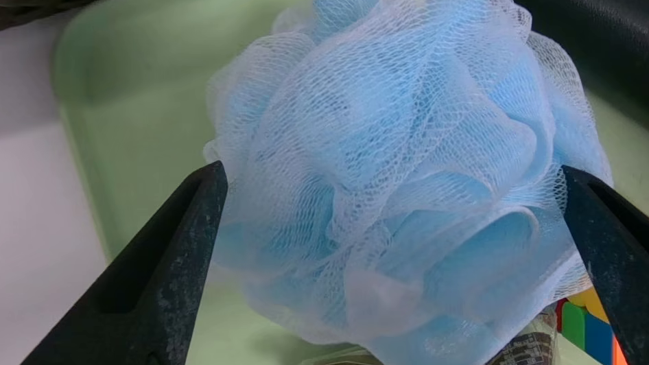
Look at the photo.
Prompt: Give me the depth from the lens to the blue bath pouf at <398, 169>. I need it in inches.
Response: 4.1 inches

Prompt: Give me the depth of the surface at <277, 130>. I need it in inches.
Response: 4.4 inches

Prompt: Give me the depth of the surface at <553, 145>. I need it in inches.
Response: 4.7 inches

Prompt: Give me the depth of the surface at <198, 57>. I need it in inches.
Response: 8.6 inches

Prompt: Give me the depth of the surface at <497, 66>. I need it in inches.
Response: 4.3 inches

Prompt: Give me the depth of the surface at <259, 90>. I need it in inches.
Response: 4.8 inches

